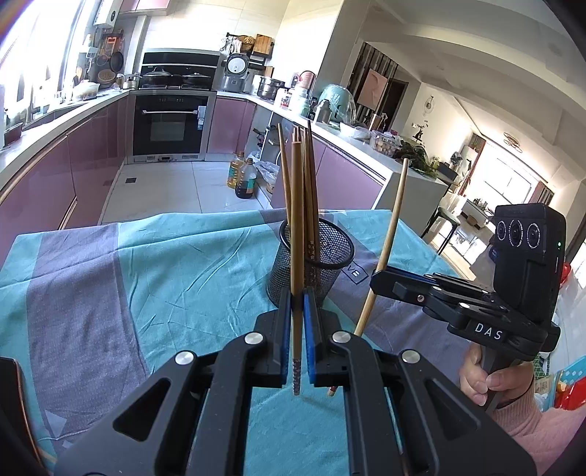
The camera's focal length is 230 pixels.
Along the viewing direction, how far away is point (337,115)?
150.6 cm
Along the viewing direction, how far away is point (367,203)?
85.8 cm
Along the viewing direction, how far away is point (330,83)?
153.2 cm
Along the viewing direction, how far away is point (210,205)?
160.2 cm
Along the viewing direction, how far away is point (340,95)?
141.0 cm
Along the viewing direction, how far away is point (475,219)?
338.0 cm
